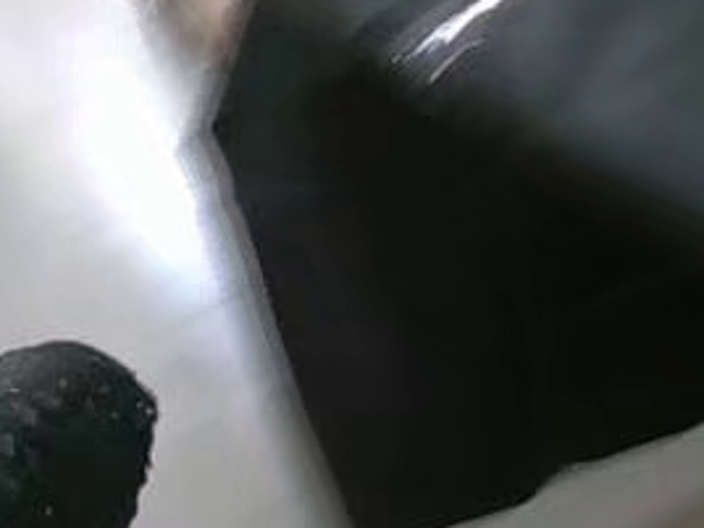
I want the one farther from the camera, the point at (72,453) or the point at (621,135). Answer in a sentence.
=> Looking at the point at (72,453) and the point at (621,135), the one further back is the point at (621,135).
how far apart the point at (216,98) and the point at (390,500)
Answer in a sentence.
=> Measured in 3D, the distance from the point at (216,98) to the point at (390,500) is 346 mm.
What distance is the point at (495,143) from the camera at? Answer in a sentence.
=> The point at (495,143) appears at a camera distance of 372 mm.
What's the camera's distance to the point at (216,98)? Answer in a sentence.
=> From where the picture was taken, the point at (216,98) is about 649 mm away.
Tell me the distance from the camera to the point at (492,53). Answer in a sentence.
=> The camera sees the point at (492,53) at a depth of 391 mm.
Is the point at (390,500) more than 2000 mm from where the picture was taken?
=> no
